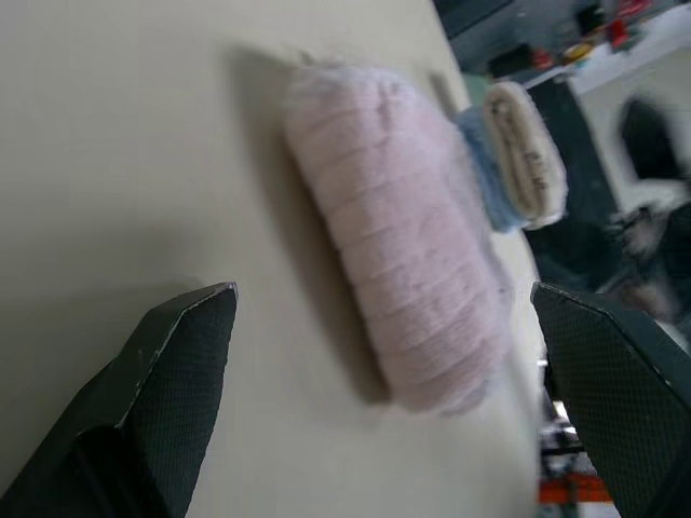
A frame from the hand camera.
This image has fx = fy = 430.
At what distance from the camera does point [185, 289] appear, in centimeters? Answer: 9.6 centimeters.
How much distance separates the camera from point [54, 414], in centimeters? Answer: 6.9 centimeters.
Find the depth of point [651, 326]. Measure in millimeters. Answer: 71 millimeters.
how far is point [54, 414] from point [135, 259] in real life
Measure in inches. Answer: 1.3 inches.
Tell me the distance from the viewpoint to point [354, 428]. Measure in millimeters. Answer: 132 millimeters.
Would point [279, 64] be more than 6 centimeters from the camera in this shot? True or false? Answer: True.
